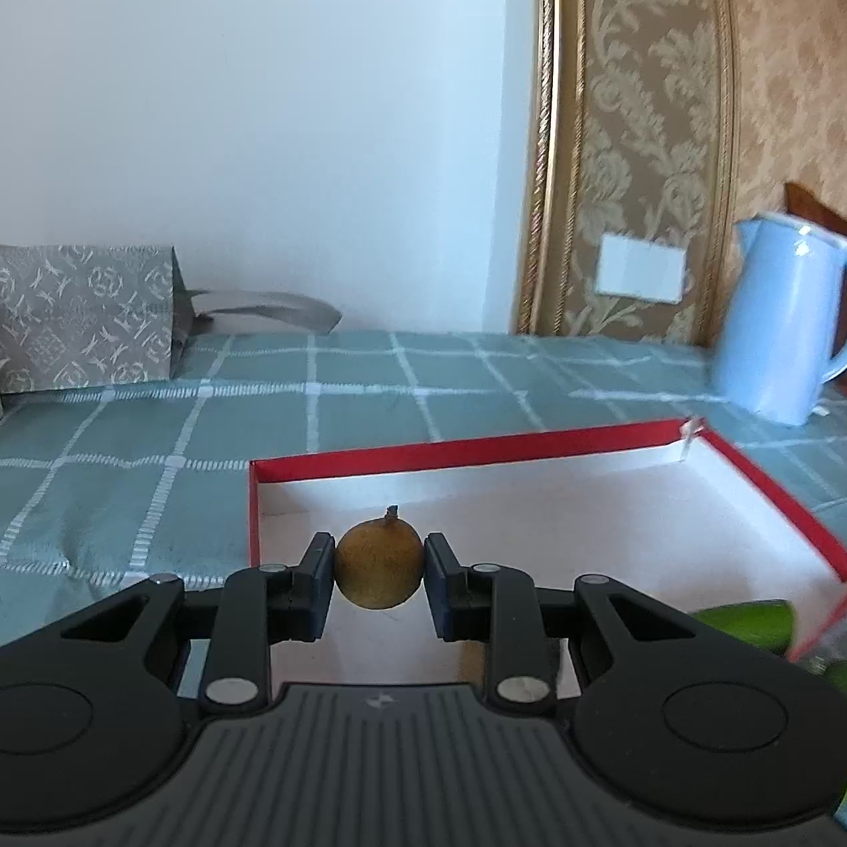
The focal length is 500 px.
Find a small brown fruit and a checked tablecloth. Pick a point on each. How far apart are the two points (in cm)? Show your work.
Small brown fruit: at (378, 566), depth ~ 13.3 cm
Checked tablecloth: at (133, 516), depth ~ 25.4 cm
Difference across the image ~ 13.9 cm
Depth difference = 25.4 - 13.3 = 12.1 cm
Straight-line distance = sqrt(difference across the image**2 + depth difference**2) = sqrt(13.9**2 + 12.1**2) = 18.4 cm
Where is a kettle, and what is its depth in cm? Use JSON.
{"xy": [783, 330], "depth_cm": 41.3}
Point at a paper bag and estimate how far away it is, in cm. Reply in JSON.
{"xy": [53, 317], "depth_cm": 36.0}
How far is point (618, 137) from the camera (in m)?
0.568
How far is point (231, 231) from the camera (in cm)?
64.2
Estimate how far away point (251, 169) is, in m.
0.607
